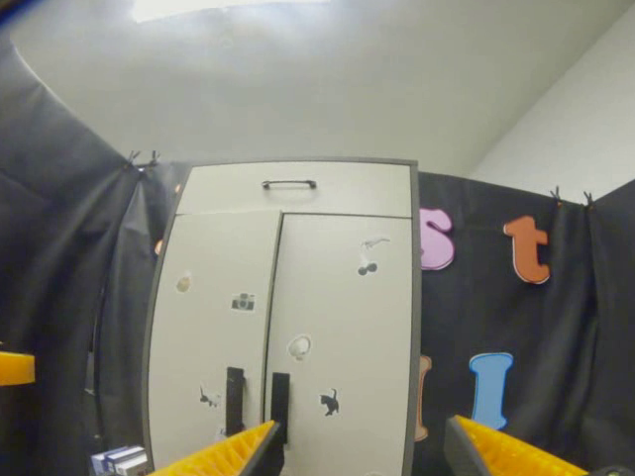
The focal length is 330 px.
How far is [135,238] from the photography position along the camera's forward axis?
0.954 metres

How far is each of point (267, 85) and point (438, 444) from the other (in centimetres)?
254.0

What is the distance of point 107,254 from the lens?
0.913 metres

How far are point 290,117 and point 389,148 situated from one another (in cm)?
86.8

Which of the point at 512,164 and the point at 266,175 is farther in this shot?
the point at 512,164

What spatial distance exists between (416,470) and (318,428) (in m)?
0.542

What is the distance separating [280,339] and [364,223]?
0.297m

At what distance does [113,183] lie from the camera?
969 mm

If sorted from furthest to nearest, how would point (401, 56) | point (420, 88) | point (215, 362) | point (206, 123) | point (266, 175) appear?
1. point (206, 123)
2. point (420, 88)
3. point (401, 56)
4. point (266, 175)
5. point (215, 362)

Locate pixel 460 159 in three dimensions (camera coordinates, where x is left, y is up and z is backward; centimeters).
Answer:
(-120.8, 82.6, -253.0)

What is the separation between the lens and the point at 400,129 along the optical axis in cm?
234.3

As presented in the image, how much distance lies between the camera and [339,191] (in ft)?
2.194

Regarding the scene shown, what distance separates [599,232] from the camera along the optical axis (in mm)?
902

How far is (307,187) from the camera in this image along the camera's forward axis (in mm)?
681

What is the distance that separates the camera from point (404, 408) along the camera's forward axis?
0.447 meters

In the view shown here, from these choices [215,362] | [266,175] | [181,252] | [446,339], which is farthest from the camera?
[446,339]

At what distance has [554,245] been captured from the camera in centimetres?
94.0

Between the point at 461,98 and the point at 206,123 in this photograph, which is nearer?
the point at 461,98

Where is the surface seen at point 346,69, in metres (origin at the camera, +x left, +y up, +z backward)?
(-0.149, 1.352, -1.943)

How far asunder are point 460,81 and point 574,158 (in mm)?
1023

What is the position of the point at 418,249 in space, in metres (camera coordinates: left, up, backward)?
(-0.192, -0.023, -0.584)

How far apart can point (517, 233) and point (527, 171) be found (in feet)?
3.382

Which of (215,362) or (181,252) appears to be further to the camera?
(181,252)
